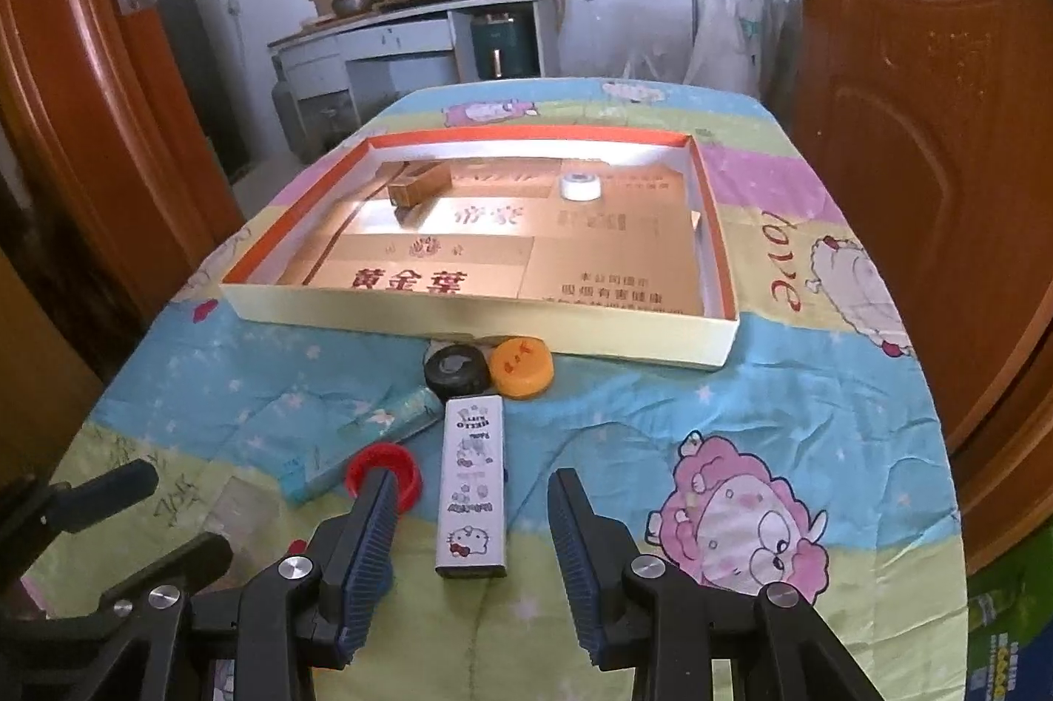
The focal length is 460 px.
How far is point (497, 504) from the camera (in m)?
0.164
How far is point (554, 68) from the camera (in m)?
1.606
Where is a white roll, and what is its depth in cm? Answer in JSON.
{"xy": [577, 187], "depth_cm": 29.8}
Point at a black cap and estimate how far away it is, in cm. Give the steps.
Pixel: (457, 370)
Edge pixels: (424, 377), (487, 365)
Span in the image = sqrt((487 - 424)^2 + (377 - 365)^2) = 64 px
Real span ≈ 2.9 cm
Distance from the camera = focal length * real span / span in the image = 460 * 2.9 / 64 = 20.8 cm
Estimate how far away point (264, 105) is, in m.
2.283
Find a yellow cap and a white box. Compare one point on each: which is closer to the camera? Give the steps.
Yellow cap: pixel (519, 364), depth ≈ 20.7 cm
White box: pixel (470, 537), depth ≈ 15.6 cm
Depths: 15.6 < 20.7
Closer to the camera: white box
